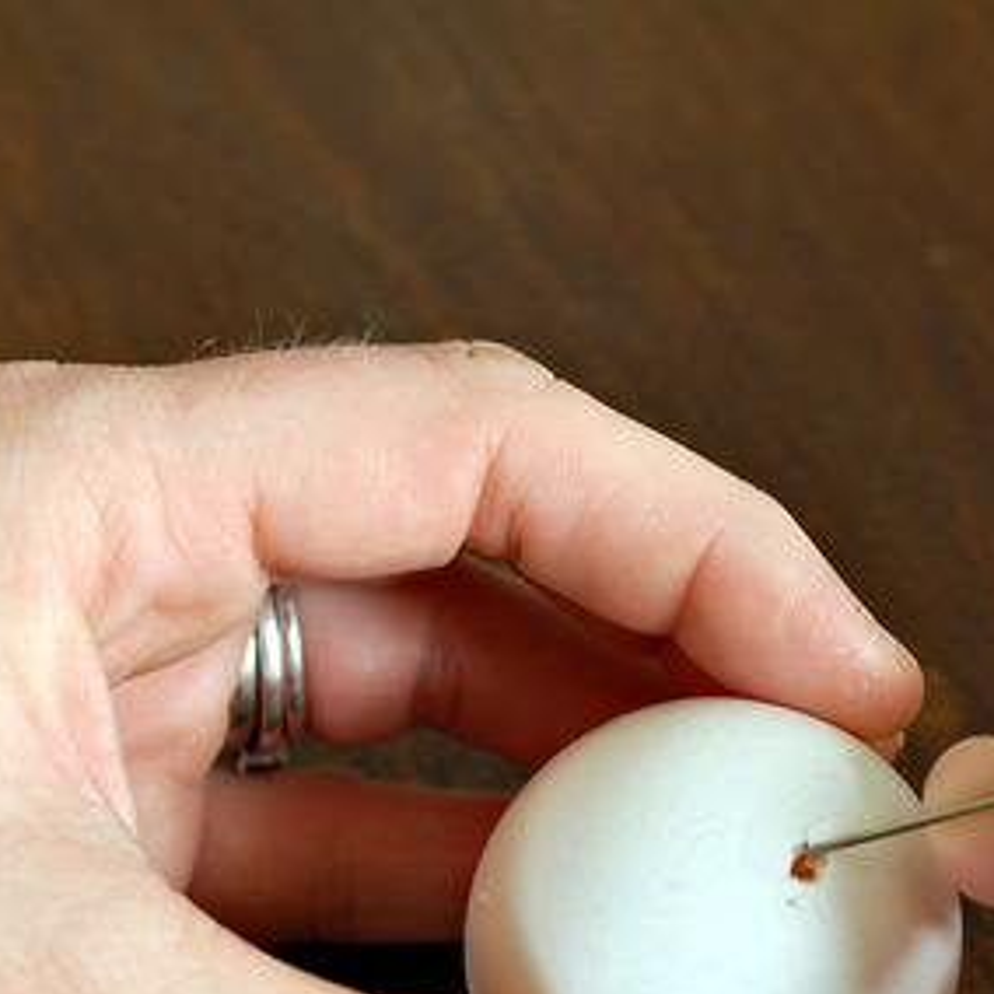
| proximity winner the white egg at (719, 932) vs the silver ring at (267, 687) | the white egg |
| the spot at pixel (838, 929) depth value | 28.2 centimetres |
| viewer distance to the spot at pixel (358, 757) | 34.4 centimetres |
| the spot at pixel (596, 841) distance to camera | 28.4 centimetres |
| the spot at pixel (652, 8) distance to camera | 43.0 centimetres |
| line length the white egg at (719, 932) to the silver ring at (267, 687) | 6.7 centimetres |
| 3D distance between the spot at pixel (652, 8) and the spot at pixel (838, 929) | 18.9 centimetres |
